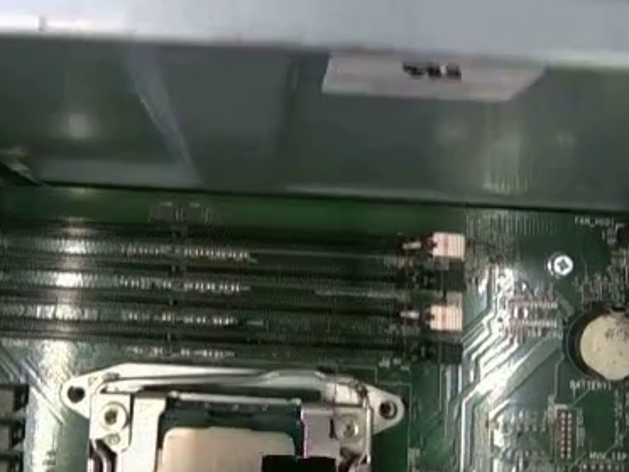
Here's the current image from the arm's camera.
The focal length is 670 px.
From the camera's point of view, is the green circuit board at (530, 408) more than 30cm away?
no

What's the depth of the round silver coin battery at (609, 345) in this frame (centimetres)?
Roughly 20.8cm.

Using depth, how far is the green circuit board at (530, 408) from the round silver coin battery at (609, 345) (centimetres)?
Just about 3.0cm.

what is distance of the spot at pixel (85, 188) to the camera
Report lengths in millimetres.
The spot at pixel (85, 188) sits about 201mm away.

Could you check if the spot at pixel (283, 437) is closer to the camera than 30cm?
yes

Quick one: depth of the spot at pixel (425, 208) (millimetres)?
Approximately 207mm.

